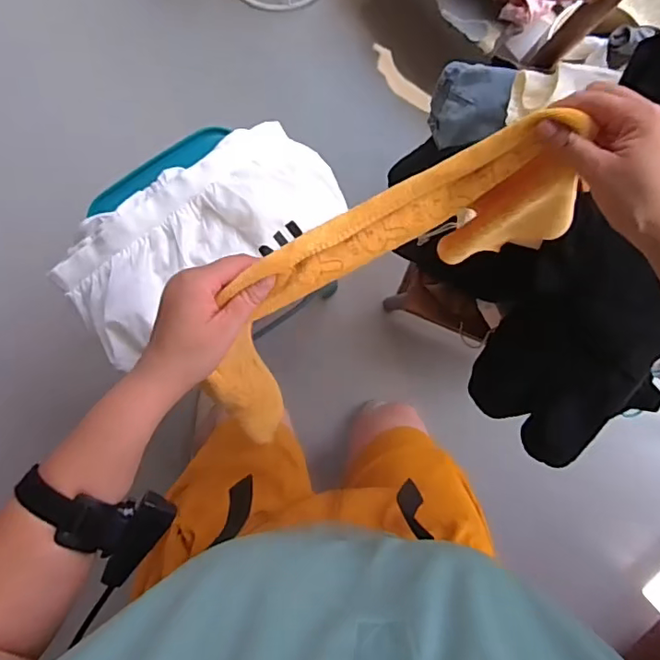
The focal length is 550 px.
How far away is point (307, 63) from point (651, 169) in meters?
1.149

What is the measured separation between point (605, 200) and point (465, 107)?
0.459 m

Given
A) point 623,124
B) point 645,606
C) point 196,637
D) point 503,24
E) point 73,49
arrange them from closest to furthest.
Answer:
point 196,637 → point 623,124 → point 503,24 → point 645,606 → point 73,49

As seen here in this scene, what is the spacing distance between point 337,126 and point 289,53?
8.17 inches

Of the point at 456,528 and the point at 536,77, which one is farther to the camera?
the point at 536,77

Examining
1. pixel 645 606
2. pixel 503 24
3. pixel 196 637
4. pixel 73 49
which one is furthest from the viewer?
pixel 73 49

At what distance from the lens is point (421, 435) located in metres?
0.790

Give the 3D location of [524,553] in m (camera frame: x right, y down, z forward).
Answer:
(0.527, 0.604, 1.480)

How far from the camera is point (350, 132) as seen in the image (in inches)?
54.42

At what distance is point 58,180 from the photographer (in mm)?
2017

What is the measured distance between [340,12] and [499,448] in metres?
1.162

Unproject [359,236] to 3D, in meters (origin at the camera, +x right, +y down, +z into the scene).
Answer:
(0.024, -0.078, 0.455)

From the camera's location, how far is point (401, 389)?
1339 mm

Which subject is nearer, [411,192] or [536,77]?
[411,192]

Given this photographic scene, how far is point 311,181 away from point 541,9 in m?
0.638

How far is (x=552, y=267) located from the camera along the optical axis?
72.1 cm

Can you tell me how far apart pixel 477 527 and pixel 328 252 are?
43.1 cm

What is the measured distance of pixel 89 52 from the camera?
1580 millimetres

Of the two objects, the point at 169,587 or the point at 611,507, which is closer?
the point at 169,587

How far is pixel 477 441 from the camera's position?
149.6 centimetres

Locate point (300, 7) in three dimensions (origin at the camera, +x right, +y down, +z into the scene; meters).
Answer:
(-0.067, -0.744, 1.265)

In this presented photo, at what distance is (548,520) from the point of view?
145.2 centimetres

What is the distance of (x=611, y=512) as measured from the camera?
4.547ft
